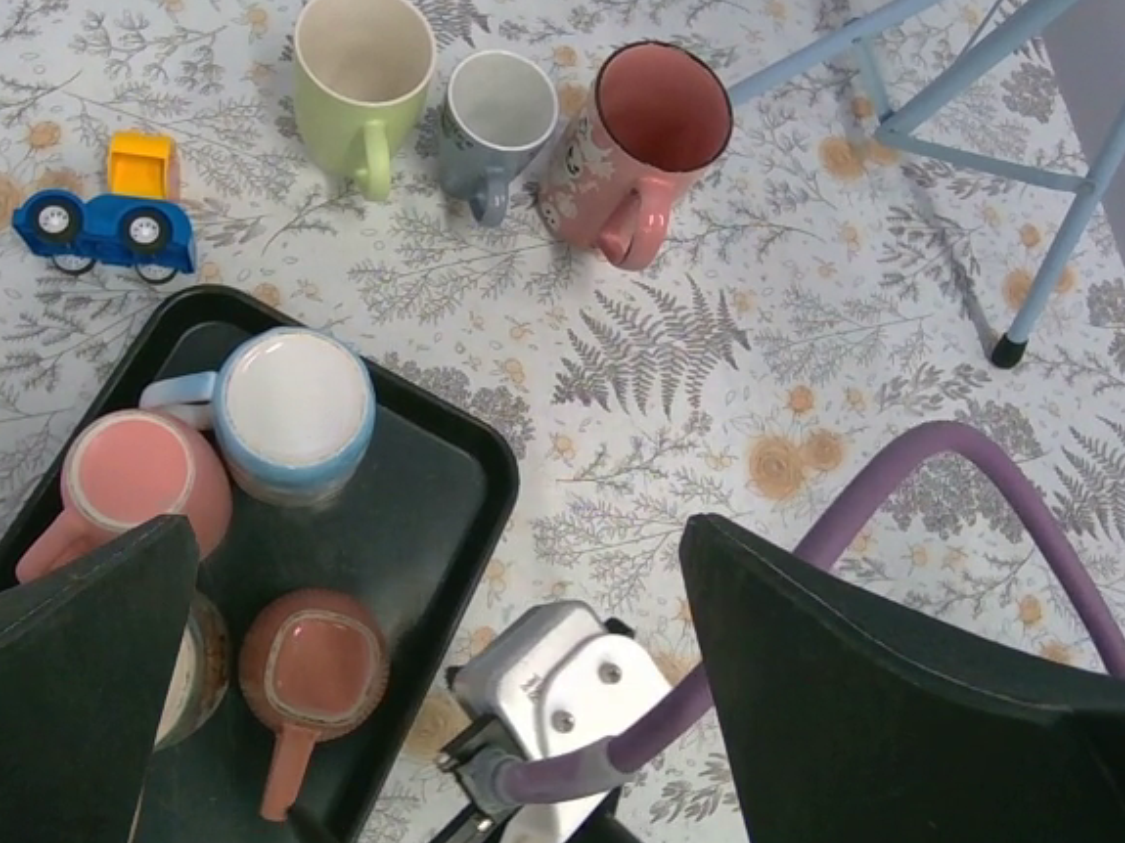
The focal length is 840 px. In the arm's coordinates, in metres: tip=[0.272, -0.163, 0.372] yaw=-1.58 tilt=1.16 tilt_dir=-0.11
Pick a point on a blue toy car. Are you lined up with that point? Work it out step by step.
Blue toy car: at (114, 229)
Where the gripper would land if it went straight down: (324, 602)
Offset right in the picture ~ -0.121 m
Offset up in the picture ~ 0.203 m
Picture right, in the arm's axes = (cos(yaw), sin(yaw)) = (cos(-1.58), sin(-1.58)) = (-0.009, -1.000)
Picture up, in the arm's axes = (-sin(yaw), cos(yaw)) = (1.000, -0.009)
Move = offset right * picture right + offset up * picture up = -0.121 * (-0.009, -1.000) + 0.203 * (1.000, -0.009) = (0.204, 0.119) m
Goal = tip + move = (0.272, -0.163) + (0.204, 0.119) = (0.476, -0.044) m
Distance to move = sqrt(0.204**2 + 0.119**2) = 0.236 m
Lined up (within 0.02 m)? 0.236 >= 0.02, so no
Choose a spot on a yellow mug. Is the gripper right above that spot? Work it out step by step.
Yellow mug: at (362, 40)
Where the gripper would land if it went straight down: (324, 602)
Offset right in the picture ~ 0.010 m
Offset up in the picture ~ 0.333 m
Picture right, in the arm's axes = (cos(yaw), sin(yaw)) = (cos(-1.58), sin(-1.58)) = (-0.009, -1.000)
Picture up, in the arm's axes = (-sin(yaw), cos(yaw)) = (1.000, -0.009)
Move = offset right * picture right + offset up * picture up = 0.010 * (-0.009, -1.000) + 0.333 * (1.000, -0.009) = (0.333, -0.013) m
Goal = tip + move = (0.272, -0.163) + (0.333, -0.013) = (0.605, -0.176) m
Distance to move = sqrt(0.333**2 + (-0.013)**2) = 0.333 m
Lined up (within 0.02 m)? 0.333 >= 0.02, so no
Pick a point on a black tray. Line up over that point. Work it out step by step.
Black tray: at (398, 544)
Where the gripper would land if it went straight down: (324, 602)
Offset right in the picture ~ 0.051 m
Offset up in the picture ~ 0.040 m
Picture right, in the arm's axes = (cos(yaw), sin(yaw)) = (cos(-1.58), sin(-1.58)) = (-0.009, -1.000)
Picture up, in the arm's axes = (-sin(yaw), cos(yaw)) = (1.000, -0.009)
Move = offset right * picture right + offset up * picture up = 0.051 * (-0.009, -1.000) + 0.040 * (1.000, -0.009) = (0.040, -0.051) m
Goal = tip + move = (0.272, -0.163) + (0.040, -0.051) = (0.312, -0.214) m
Distance to move = sqrt(0.040**2 + (-0.051)**2) = 0.065 m
Lined up to begin with (within 0.02 m)? 0.065 >= 0.02, so no
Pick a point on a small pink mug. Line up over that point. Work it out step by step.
Small pink mug: at (662, 112)
Where the gripper would land if it went straight down: (324, 602)
Offset right in the picture ~ 0.197 m
Offset up in the picture ~ 0.303 m
Picture right, in the arm's axes = (cos(yaw), sin(yaw)) = (cos(-1.58), sin(-1.58)) = (-0.009, -1.000)
Picture up, in the arm's axes = (-sin(yaw), cos(yaw)) = (1.000, -0.009)
Move = offset right * picture right + offset up * picture up = 0.197 * (-0.009, -1.000) + 0.303 * (1.000, -0.009) = (0.301, -0.200) m
Goal = tip + move = (0.272, -0.163) + (0.301, -0.200) = (0.573, -0.363) m
Distance to move = sqrt(0.301**2 + (-0.200)**2) = 0.361 m
Lined up to begin with (within 0.02 m)? 0.361 >= 0.02, so no
